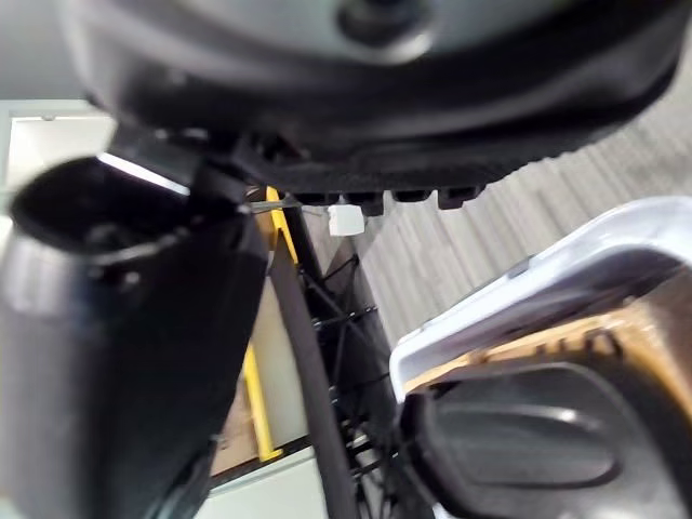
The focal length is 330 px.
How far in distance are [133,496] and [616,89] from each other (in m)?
0.108

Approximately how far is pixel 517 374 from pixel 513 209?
27.57 inches

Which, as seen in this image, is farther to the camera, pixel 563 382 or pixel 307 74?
pixel 563 382

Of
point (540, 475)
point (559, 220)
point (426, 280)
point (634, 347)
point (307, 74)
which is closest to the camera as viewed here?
point (307, 74)

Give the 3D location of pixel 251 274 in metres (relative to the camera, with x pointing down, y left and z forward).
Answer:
(0.002, 0.024, 0.075)

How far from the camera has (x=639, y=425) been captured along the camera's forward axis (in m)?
0.163

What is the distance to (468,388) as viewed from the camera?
27.1 centimetres

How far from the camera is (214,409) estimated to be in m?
0.075

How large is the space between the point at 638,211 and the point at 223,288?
206 millimetres

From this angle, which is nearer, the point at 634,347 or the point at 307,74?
the point at 307,74

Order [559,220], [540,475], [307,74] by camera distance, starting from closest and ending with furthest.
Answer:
[307,74] < [540,475] < [559,220]

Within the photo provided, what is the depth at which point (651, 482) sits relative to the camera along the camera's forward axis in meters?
0.163

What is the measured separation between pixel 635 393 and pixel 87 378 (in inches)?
8.86

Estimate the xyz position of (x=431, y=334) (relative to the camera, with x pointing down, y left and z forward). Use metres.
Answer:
(0.070, -0.079, 0.336)

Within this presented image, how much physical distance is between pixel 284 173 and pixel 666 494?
232 millimetres

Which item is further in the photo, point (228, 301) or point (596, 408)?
point (596, 408)

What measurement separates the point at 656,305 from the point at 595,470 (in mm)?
104

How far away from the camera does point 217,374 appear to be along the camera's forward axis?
0.238 ft

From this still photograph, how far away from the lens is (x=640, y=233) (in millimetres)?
169

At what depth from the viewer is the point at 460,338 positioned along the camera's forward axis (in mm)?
302

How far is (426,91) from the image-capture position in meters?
0.044

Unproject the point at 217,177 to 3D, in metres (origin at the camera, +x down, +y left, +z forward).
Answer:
(-0.017, 0.026, 0.061)

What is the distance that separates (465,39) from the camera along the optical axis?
40 mm
